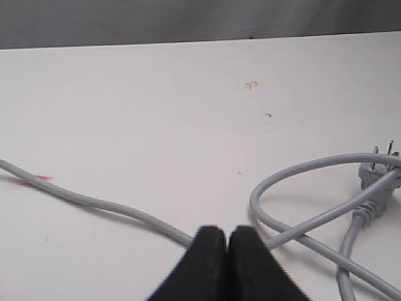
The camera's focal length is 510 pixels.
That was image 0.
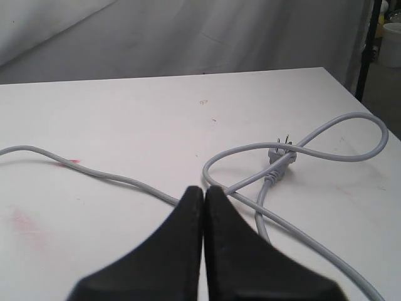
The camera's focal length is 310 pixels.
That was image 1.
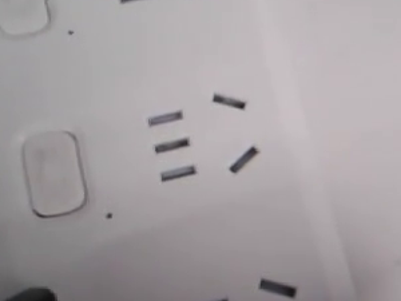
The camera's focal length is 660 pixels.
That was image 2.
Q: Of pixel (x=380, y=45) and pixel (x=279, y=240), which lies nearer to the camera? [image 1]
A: Pixel (x=279, y=240).
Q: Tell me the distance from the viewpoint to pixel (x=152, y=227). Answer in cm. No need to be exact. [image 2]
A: ~14 cm.
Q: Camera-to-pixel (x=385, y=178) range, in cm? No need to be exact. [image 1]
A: ~39 cm.
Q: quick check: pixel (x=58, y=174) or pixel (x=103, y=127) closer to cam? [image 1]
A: Pixel (x=58, y=174).
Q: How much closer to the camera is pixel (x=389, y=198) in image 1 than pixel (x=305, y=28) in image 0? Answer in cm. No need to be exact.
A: 54 cm.
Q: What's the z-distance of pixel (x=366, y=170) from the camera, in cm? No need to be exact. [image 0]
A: ~37 cm.
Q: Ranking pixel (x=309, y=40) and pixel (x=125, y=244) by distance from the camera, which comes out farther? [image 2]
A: Pixel (x=309, y=40).
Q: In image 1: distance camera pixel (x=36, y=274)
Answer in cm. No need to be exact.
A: ~29 cm.
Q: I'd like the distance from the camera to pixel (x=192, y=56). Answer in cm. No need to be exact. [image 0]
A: ~63 cm.
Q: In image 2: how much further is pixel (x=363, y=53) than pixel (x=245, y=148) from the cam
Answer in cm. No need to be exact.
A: ~4 cm.
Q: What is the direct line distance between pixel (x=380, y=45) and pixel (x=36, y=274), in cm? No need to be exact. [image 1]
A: ~277 cm.
